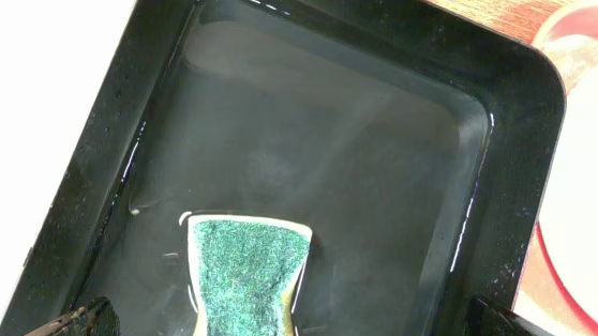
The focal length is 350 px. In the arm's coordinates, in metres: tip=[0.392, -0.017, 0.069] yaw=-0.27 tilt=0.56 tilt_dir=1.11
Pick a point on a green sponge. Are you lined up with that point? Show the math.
Green sponge: at (247, 249)
Where the gripper would land: (274, 285)
Gap right in the picture: about -0.011 m
Gap up in the picture: about 0.015 m
Picture right, in the arm's axes = (cos(yaw), sin(yaw)) = (cos(-0.27), sin(-0.27)) = (0.964, -0.267)
Picture up, in the arm's axes = (-sin(yaw), cos(yaw)) = (0.267, 0.964)
Move = gap right * picture right + gap up * picture up = -0.011 * (0.964, -0.267) + 0.015 * (0.267, 0.964) = (-0.007, 0.017) m
Goal = tip + move = (0.392, -0.017) + (-0.007, 0.017) = (0.385, 0.000) m
Distance to move = sqrt((-0.007)^2 + 0.017^2) = 0.018 m
Lined up (within 0.02 m)? 0.018 < 0.02, so yes
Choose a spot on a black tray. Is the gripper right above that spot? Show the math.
Black tray: at (352, 118)
Where the gripper would land: (274, 285)
Gap right in the picture: about 0.041 m
Gap up in the picture: about 0.081 m
Picture right, in the arm's axes = (cos(yaw), sin(yaw)) = (cos(-0.27), sin(-0.27)) = (0.964, -0.267)
Picture up, in the arm's axes = (-sin(yaw), cos(yaw)) = (0.267, 0.964)
Move = gap right * picture right + gap up * picture up = 0.041 * (0.964, -0.267) + 0.081 * (0.267, 0.964) = (0.061, 0.067) m
Goal = tip + move = (0.392, -0.017) + (0.061, 0.067) = (0.453, 0.050) m
Distance to move = sqrt(0.061^2 + 0.067^2) = 0.091 m
Lined up (within 0.02 m)? 0.091 >= 0.02, so no
